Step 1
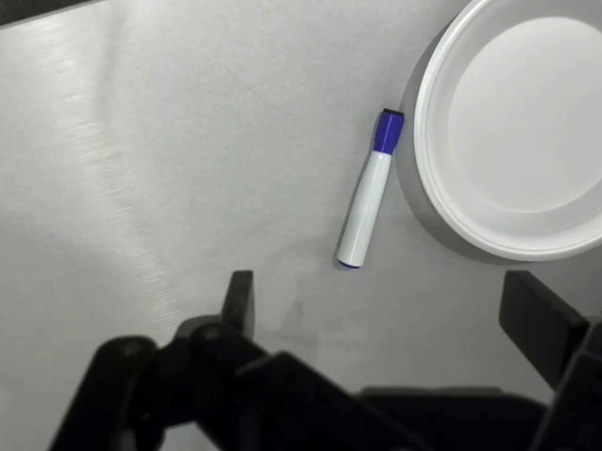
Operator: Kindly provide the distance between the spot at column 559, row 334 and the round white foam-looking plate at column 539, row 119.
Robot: Just about 0.30 metres.
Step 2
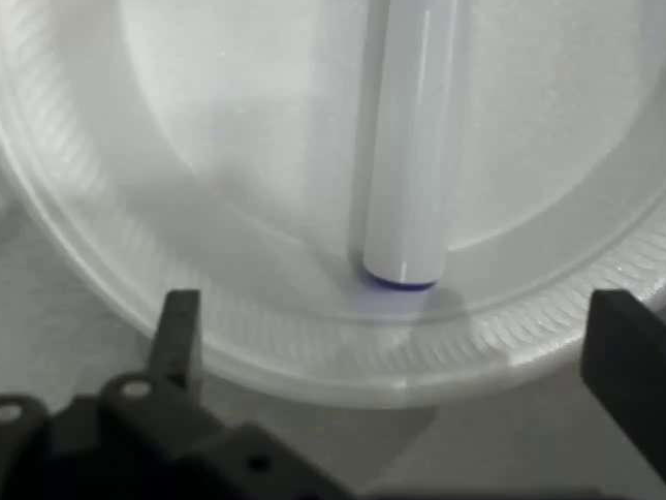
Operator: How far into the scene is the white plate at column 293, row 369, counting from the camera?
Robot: It's 0.22 metres away.
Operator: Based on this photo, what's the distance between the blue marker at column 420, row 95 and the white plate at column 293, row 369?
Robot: approx 0.08 metres
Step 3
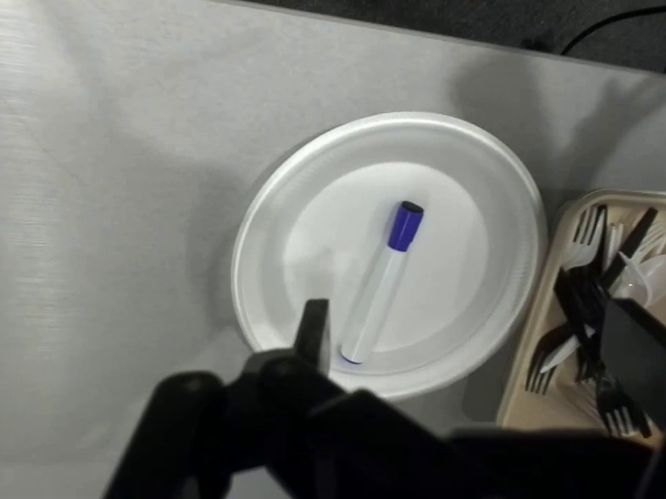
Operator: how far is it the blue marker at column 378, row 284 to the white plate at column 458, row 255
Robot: My estimate is 0.06 metres.
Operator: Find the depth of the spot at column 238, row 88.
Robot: Looks like 0.31 metres.
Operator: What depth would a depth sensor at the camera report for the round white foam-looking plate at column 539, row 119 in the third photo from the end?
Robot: The camera is 0.38 metres from the round white foam-looking plate at column 539, row 119 in the third photo from the end.
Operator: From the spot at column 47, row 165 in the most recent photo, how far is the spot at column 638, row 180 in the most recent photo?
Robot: I get 0.40 metres.
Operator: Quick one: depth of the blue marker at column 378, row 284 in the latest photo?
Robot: Roughly 0.38 metres.
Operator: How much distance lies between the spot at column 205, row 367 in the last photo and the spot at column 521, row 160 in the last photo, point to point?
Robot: approx 0.28 metres
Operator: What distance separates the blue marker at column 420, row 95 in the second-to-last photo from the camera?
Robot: About 0.21 metres.
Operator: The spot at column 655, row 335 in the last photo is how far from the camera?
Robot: Approximately 0.13 metres.
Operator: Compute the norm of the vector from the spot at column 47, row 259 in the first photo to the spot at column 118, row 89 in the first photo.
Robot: My estimate is 0.15 metres.
